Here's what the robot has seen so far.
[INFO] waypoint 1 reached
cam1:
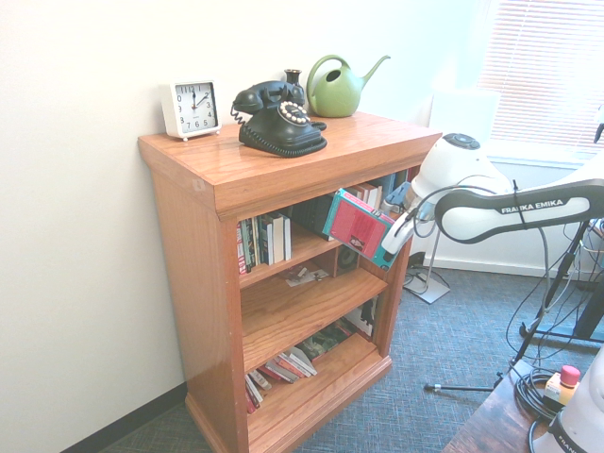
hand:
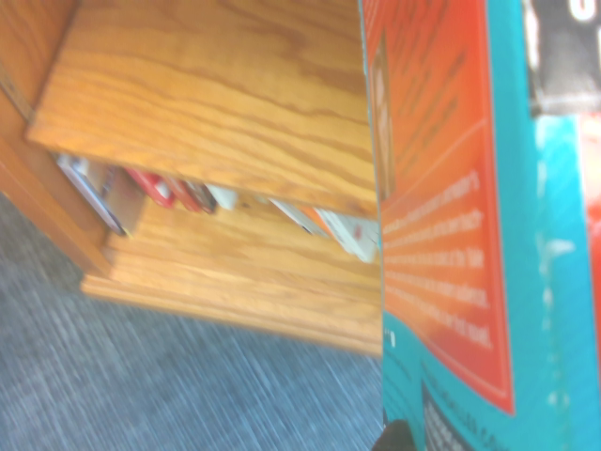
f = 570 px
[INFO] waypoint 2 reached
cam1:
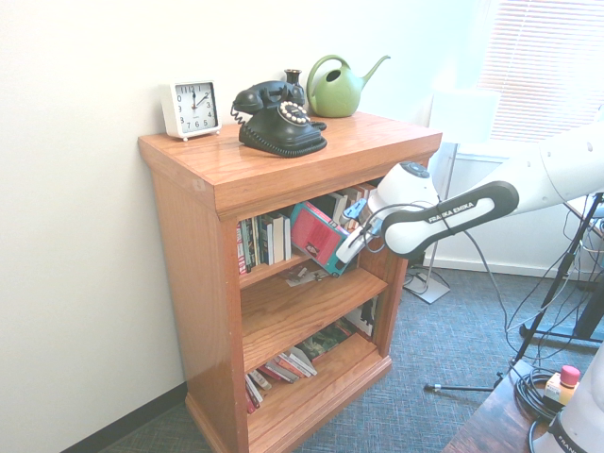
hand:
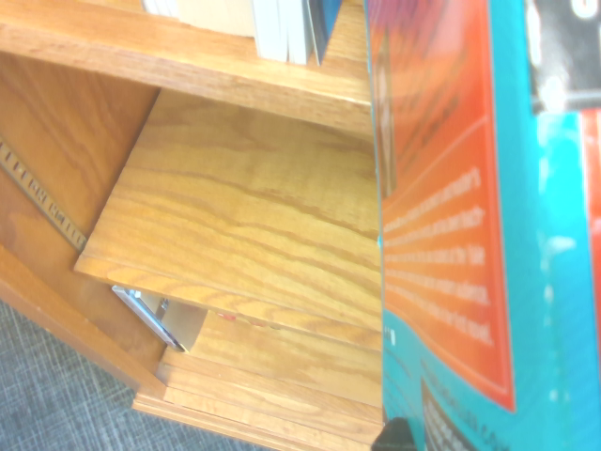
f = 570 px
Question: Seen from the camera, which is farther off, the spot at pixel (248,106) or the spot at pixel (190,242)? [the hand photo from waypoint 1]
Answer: spot at pixel (190,242)

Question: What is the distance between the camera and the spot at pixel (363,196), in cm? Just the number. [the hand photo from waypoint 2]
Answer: 54.2

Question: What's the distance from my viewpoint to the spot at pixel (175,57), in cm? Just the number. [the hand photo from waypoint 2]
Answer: 22.3

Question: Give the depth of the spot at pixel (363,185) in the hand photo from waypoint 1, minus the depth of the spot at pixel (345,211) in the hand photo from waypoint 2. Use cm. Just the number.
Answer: 8.1

